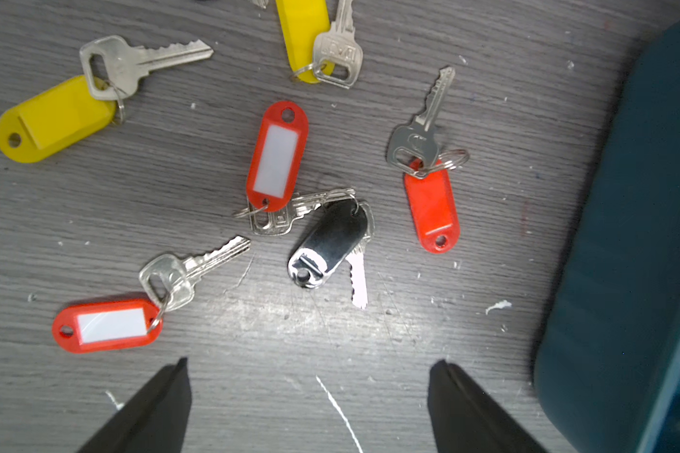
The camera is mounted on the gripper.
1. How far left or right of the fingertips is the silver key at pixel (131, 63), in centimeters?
7.2 centimeters left.
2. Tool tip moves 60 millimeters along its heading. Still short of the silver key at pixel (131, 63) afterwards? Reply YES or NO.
YES.
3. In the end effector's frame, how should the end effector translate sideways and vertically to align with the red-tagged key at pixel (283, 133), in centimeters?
0.8 centimeters left, 4.7 centimeters up.
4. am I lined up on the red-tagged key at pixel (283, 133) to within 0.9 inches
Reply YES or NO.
NO.
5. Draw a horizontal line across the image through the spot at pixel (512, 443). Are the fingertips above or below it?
Above.
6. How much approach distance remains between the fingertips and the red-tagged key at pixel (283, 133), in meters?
Around 0.084 meters.
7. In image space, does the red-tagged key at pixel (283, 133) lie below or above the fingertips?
Above.
